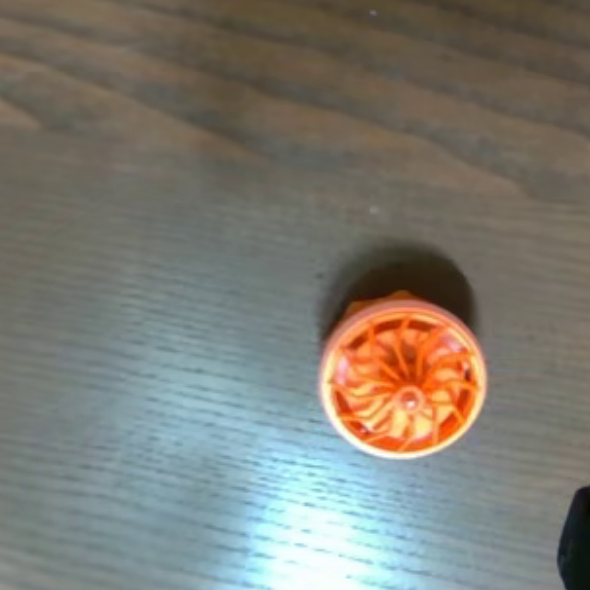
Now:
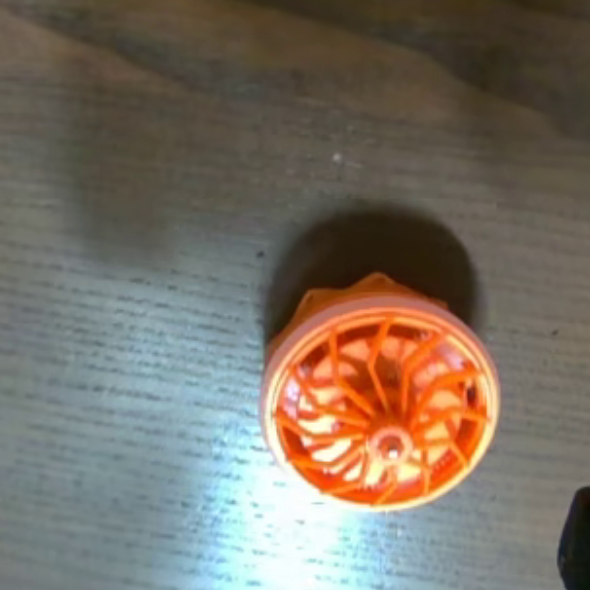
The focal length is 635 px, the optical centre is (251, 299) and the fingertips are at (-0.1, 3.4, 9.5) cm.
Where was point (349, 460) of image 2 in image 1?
[380, 416]
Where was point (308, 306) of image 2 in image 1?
[353, 310]
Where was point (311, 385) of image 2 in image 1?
[355, 361]
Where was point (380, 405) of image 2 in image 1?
[403, 374]
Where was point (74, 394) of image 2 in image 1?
[182, 375]
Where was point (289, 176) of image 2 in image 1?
[341, 222]
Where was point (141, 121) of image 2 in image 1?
[243, 183]
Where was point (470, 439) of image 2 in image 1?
[466, 403]
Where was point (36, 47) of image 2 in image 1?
[177, 134]
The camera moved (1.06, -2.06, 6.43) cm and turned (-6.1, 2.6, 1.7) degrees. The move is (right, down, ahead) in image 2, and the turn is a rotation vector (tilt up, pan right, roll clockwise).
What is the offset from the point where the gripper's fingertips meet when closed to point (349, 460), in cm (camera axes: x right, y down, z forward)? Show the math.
Match in image 1: (380, 416)
Lens distortion: small
Without the rotation = (380, 416) rotated by (6.1, -2.6, -1.7) degrees = (351, 343)
Shift in y = 343 - 460 = -117 px
Pixels from centre = 343 - 299 = 44 px
Depth = (focal length * move down - pixels from centre * move ahead) / shift = (635 * (-2.06) - 44 * 6.43) / (-117) = (-1308.1 - 282.92) / (-117) = -1591.02 / (-117) = 13.6 cm
Right of the camera = (x - centre x) * depth / focal length = (349 - 251) * 13.6 / 635 = 2.1 cm
Down from the camera = (y - centre y) * depth / focal length = (460 - 299) * 13.6 / 635 = 3.4 cm
From the fingertips = (right, down, depth) - fingertips = (2.1, 3.4, 13.6) - (-0.1, 3.4, 9.5) = (2.2, 0.0, 4.1) cm
If I closed now, would that point be between the fingertips? no
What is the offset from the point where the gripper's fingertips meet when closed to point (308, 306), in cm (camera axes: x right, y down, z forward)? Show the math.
Match in image 1: (353, 310)
Lens distortion: small
Without the rotation = (353, 310) rotated by (6.1, -2.6, -1.7) degrees = (323, 240)
Shift in y = 240 - 306 = -66 px
Pixels from centre = 240 - 299 = -59 px
Depth = (focal length * move down - pixels from centre * move ahead) / shift = (635 * (-2.06) - (-59) * 6.43) / (-66) = (-1308.1 - (-379.37)) / (-66) = -928.73 / (-66) = 14.1 cm
Right of the camera = (x - centre x) * depth / focal length = (308 - 251) * 14.1 / 635 = 1.3 cm
Down from the camera = (y - centre y) * depth / focal length = (306 - 299) * 14.1 / 635 = 0.2 cm
From the fingertips = (right, down, depth) - fingertips = (1.3, 0.2, 14.1) - (-0.1, 3.4, 9.5) = (1.4, -3.2, 4.6) cm
If I closed now, would that point be between the fingertips? no
